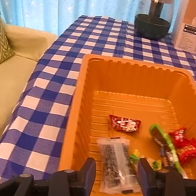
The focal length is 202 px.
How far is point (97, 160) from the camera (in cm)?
27.7
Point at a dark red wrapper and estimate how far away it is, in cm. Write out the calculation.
Pixel: (125, 124)
Edges: (110, 122), (139, 127)
Apparent size = √((139 − 110)² + (127 − 122)²) = 29 px
Physical size ≈ 4.6 cm
Depth = focal length × physical size ÷ apparent size = 202 × 4.6 ÷ 29 = 32.0 cm
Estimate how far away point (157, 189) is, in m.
0.09
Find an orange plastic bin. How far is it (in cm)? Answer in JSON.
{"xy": [80, 110], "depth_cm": 26.0}
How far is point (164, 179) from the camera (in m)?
0.10
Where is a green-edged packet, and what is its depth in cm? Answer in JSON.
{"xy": [163, 142], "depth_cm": 28.6}
